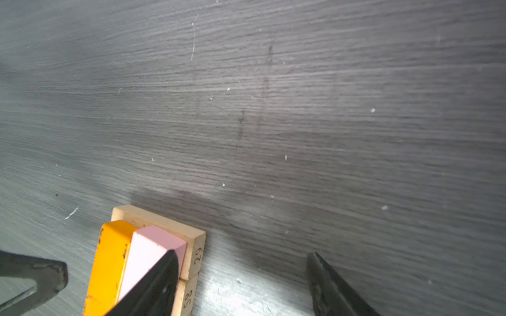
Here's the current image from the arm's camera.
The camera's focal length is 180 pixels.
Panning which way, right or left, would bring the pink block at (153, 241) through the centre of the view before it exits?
left
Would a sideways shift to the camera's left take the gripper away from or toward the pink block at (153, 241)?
toward
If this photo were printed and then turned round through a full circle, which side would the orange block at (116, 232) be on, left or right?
left
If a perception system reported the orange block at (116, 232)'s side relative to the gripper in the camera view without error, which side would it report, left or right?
left
